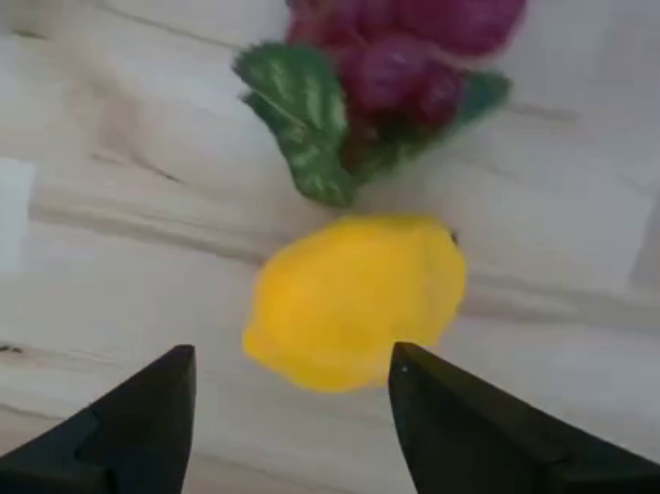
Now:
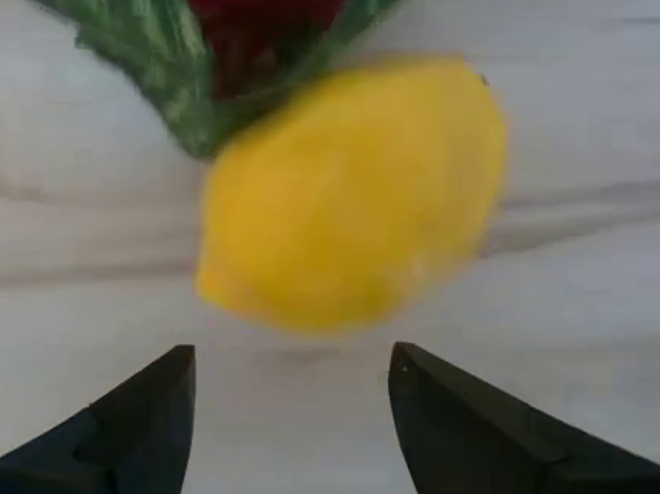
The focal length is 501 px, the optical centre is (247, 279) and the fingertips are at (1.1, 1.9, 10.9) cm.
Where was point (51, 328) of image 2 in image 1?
[151, 275]
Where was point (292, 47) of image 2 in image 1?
[393, 134]
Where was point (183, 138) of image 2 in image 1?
[298, 179]
